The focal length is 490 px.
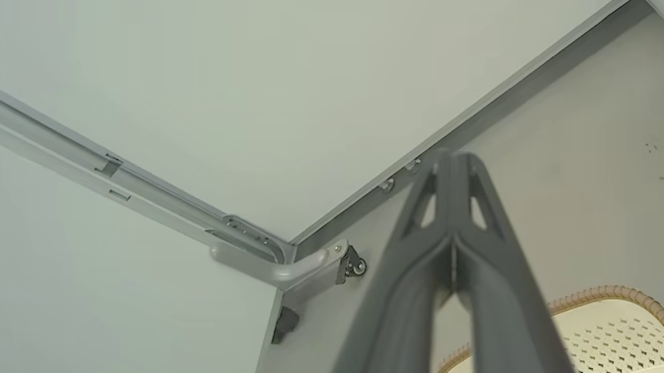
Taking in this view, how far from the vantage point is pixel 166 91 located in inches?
37.11

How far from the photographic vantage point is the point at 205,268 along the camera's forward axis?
1.039 m

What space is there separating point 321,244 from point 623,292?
0.892 meters

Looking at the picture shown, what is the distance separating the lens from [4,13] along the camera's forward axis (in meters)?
0.867

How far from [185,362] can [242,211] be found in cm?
33.4

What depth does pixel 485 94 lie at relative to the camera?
850 millimetres

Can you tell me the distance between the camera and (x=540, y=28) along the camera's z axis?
74.0 centimetres

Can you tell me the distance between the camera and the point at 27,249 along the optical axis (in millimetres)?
868

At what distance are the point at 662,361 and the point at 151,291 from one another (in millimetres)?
815

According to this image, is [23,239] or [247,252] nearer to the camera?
[23,239]

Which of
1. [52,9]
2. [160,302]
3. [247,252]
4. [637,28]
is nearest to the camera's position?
[637,28]

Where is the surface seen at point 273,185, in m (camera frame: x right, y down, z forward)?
(-0.120, -0.005, 1.088)

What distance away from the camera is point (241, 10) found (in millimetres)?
804

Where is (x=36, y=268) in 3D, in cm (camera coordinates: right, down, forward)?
(-44.7, 12.2, 86.3)

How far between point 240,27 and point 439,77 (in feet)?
1.141

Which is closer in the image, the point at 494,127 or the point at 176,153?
the point at 494,127

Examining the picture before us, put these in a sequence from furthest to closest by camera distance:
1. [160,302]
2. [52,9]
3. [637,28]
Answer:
[160,302] → [52,9] → [637,28]

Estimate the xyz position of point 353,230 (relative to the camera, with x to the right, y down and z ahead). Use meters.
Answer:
(0.053, 0.102, 1.167)

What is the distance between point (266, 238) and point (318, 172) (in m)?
0.246

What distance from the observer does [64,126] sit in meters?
1.036

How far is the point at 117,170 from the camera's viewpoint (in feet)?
3.515

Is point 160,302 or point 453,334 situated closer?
point 453,334

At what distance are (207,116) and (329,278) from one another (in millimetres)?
428
